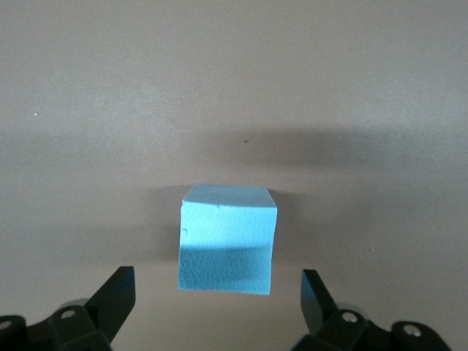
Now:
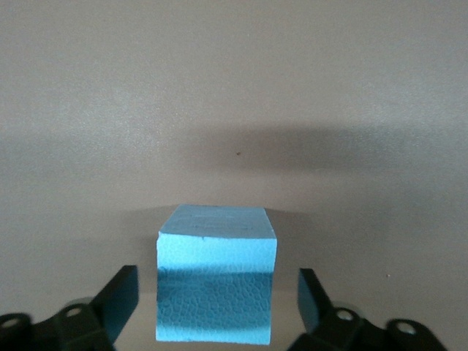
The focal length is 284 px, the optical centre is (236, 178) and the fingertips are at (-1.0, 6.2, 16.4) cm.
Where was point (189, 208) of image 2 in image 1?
[204, 186]
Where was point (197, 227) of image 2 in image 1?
[212, 199]
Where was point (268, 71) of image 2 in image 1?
[273, 71]
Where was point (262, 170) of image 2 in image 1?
[266, 156]
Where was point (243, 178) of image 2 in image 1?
[249, 163]
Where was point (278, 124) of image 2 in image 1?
[281, 117]
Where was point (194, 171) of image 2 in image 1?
[208, 156]
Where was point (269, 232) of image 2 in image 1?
[271, 203]
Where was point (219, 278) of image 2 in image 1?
[230, 238]
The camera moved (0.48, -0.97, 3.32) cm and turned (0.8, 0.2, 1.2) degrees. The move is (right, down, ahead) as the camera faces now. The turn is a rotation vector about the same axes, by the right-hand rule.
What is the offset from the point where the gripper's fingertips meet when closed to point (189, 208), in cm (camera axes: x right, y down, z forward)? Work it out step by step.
Same point in image 1: (204, 186)
Lens distortion: small
Corrected for the turn = (204, 186) rotated by (-0.8, -0.2, -1.2) degrees = (203, 191)
Parallax in y = 191 − 208 = -17 px
Pixels from centre = 191 − 178 = 13 px
Depth = (focal length × move down − pixels from centre × move ahead) / parallax = (284 × (-0.97) − 13 × 3.32) / (-17) = (-275.48 − 43.16) / (-17) = -318.64 / (-17) = 18.7 cm
Right of the camera = (x − centre x) × depth / focal length = (189 − 236) × 18.7 / 284 = -3.1 cm
Down from the camera = (y − centre y) × depth / focal length = (208 − 178) × 18.7 / 284 = 2.0 cm
From the fingertips = (right, down, depth) − fingertips = (-3.1, 2.0, 18.7) − (-1.0, 6.2, 16.4) = (-2.1, -4.2, 2.3) cm
If I closed now, would that point be between the fingertips? no
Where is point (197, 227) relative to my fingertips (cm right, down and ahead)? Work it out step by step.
Same point in image 1: (212, 199)
Lens distortion: small
Corrected for the turn = (212, 199) rotated by (-0.8, -0.2, -1.2) degrees = (211, 204)
Parallax in y = 204 − 227 = -23 px
Pixels from centre = 204 − 178 = 26 px
Depth = (focal length × move down − pixels from centre × move ahead) / parallax = (284 × (-0.97) − 26 × 3.32) / (-23) = (-275.48 − 86.32) / (-23) = -361.8 / (-23) = 15.7 cm
Right of the camera = (x − centre x) × depth / focal length = (197 − 236) × 15.7 / 284 = -2.2 cm
Down from the camera = (y − centre y) × depth / focal length = (227 − 178) × 15.7 / 284 = 2.7 cm
From the fingertips = (right, down, depth) − fingertips = (-2.2, 2.7, 15.7) − (-1.0, 6.2, 16.4) = (-1.2, -3.5, -0.7) cm
If I closed now, would that point be between the fingertips? no
